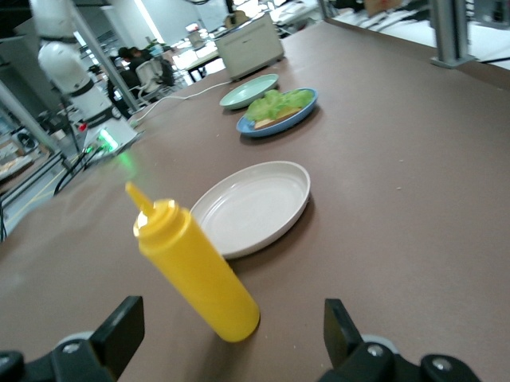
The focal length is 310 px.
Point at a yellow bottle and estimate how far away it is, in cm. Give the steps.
Location: (172, 240)
Edge pixels: (167, 278), (208, 240)
Size in pixels = √((208 − 167)² + (278 − 240)²) = 56 px
Real size ≈ 4.3 cm
Depth = focal length × real size ÷ size in pixels = 310 × 4.3 ÷ 56 = 23.8 cm
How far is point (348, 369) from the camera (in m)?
0.093
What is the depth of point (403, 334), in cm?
23.6
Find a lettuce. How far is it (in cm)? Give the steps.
Location: (275, 105)
Edge pixels: (246, 116), (307, 90)
Size in pixels = √((307 − 246)² + (116 − 90)²) = 66 px
Real size ≈ 15.3 cm
Depth = focal length × real size ÷ size in pixels = 310 × 15.3 ÷ 66 = 71.9 cm
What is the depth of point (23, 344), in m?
0.434
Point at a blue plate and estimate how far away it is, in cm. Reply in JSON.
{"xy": [245, 126], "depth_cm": 71.6}
